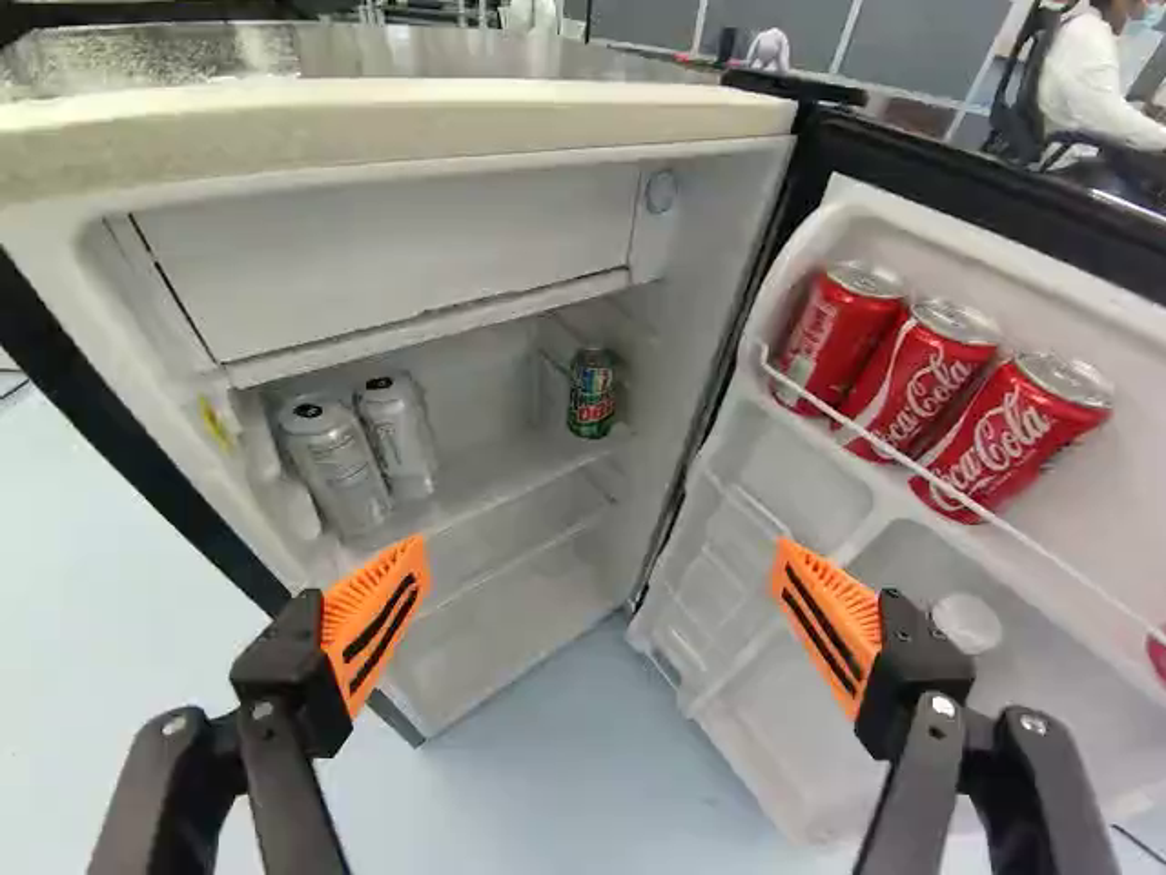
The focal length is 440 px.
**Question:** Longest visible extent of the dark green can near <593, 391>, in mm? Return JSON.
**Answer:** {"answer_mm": 119}

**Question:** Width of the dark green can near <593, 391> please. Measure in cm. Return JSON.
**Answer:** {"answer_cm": 6.1}

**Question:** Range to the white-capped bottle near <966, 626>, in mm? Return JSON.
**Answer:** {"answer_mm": 307}

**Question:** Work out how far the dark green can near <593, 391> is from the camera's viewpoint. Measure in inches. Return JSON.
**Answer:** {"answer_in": 21.5}

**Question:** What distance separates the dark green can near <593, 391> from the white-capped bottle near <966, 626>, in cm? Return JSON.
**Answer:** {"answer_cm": 41.5}

